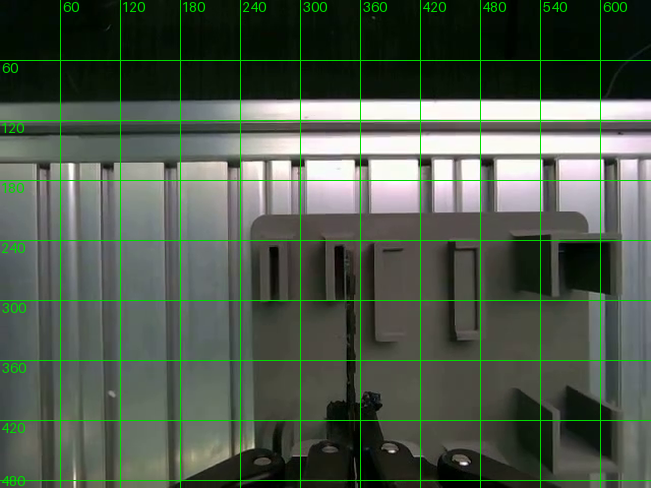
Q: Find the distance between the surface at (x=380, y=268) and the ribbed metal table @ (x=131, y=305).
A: around 6.1 inches
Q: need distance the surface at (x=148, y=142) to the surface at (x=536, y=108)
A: around 9.6 inches
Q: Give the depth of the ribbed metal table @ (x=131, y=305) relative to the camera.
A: around 9.8 inches
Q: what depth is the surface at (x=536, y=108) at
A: around 9.9 inches
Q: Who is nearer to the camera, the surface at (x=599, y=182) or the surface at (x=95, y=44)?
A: the surface at (x=599, y=182)
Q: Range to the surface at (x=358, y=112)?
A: around 9.8 inches
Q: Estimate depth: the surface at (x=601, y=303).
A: around 10.0 inches
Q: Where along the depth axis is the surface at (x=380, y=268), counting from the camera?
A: around 9.2 inches
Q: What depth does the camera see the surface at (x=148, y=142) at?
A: around 9.8 inches
